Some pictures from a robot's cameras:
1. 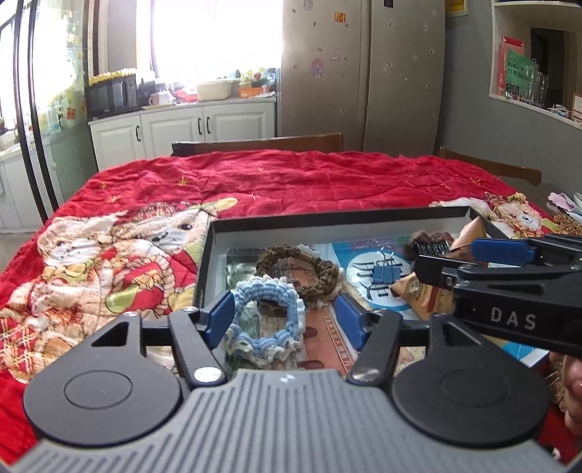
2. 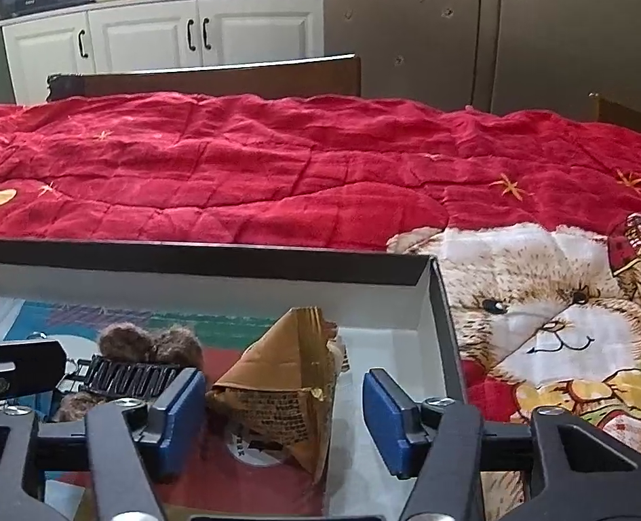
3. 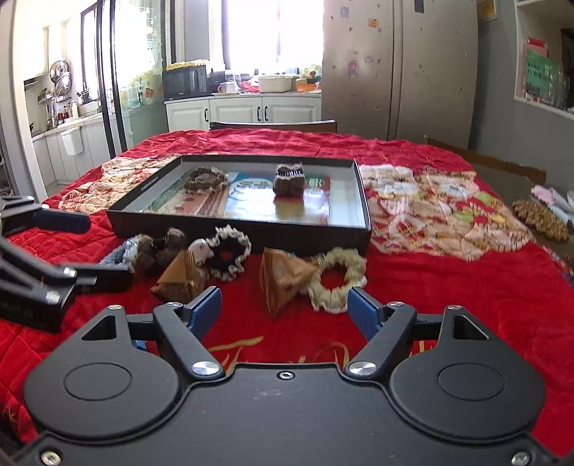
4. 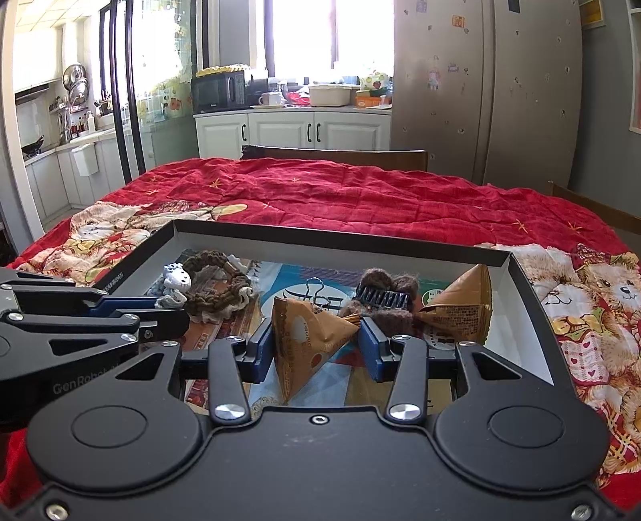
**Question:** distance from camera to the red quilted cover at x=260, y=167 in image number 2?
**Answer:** 36.3 centimetres

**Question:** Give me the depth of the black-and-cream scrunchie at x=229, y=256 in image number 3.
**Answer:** 24.7 centimetres

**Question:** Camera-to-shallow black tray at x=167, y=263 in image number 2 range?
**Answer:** 22.0 centimetres

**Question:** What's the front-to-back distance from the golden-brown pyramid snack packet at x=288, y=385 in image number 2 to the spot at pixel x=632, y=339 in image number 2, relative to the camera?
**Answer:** 6.9 centimetres

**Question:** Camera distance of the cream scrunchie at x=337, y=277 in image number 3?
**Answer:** 24.6 centimetres

